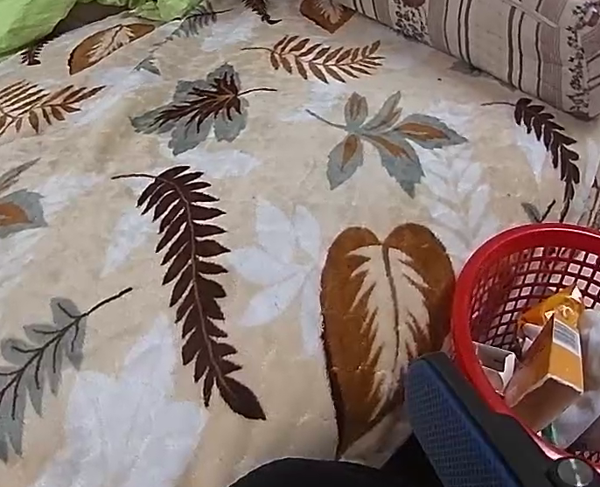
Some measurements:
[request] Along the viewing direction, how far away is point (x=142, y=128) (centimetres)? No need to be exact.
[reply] approximately 49cm
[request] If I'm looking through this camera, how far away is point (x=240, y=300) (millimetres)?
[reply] approximately 329mm
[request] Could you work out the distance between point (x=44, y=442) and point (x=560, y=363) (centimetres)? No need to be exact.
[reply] approximately 29cm
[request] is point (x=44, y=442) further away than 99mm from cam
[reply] yes
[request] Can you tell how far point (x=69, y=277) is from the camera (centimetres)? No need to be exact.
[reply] approximately 33cm
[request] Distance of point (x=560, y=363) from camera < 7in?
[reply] no
